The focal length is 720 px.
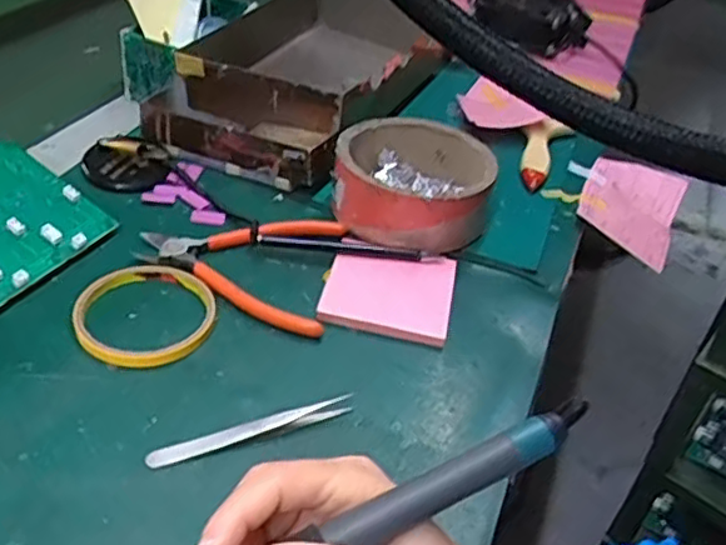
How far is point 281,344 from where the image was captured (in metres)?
0.449

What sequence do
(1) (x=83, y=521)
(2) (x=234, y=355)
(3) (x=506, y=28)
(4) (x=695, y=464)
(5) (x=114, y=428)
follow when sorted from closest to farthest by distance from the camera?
1. (1) (x=83, y=521)
2. (5) (x=114, y=428)
3. (2) (x=234, y=355)
4. (4) (x=695, y=464)
5. (3) (x=506, y=28)

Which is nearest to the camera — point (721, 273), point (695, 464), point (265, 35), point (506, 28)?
point (695, 464)

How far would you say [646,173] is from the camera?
25.68 inches

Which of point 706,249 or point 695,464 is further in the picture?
point 706,249

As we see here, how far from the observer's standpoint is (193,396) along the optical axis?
409 mm

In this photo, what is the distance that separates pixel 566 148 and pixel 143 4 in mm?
413

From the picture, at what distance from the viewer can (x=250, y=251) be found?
51.2 cm

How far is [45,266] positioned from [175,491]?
0.190 m

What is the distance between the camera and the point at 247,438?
0.380 meters

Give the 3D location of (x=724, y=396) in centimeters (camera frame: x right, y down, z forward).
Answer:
(29.7, 10.3, 59.5)

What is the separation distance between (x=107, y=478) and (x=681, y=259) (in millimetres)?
1886

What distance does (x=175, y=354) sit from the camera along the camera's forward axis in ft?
1.414

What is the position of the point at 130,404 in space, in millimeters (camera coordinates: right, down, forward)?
(-129, 73, 401)

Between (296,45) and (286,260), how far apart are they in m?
0.329

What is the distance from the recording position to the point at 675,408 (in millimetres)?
617

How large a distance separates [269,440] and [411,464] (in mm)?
77

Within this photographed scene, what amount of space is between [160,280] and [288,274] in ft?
0.279

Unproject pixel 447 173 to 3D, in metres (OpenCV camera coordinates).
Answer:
(0.069, -0.081, 0.590)

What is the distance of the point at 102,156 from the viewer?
56.6 centimetres

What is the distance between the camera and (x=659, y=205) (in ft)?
2.153

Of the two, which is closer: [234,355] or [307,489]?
[307,489]

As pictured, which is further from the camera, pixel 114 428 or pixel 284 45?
pixel 284 45
